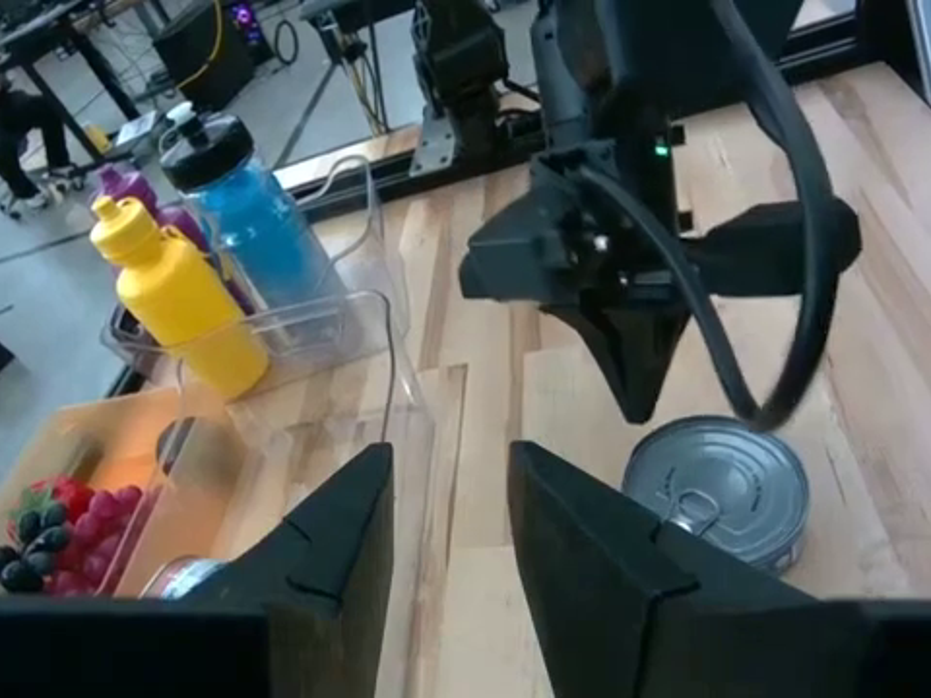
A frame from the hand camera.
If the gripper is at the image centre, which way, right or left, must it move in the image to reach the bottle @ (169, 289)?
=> Left.
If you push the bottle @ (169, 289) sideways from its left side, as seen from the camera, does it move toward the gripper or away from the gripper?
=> Toward the gripper.
